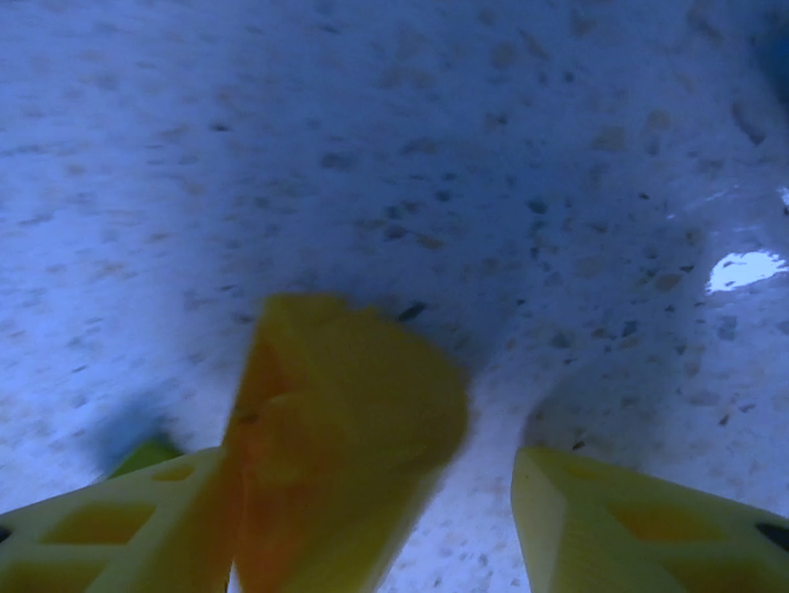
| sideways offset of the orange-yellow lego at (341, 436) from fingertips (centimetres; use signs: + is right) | -0.5 |
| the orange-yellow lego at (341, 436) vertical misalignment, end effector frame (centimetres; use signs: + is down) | -2.1 |
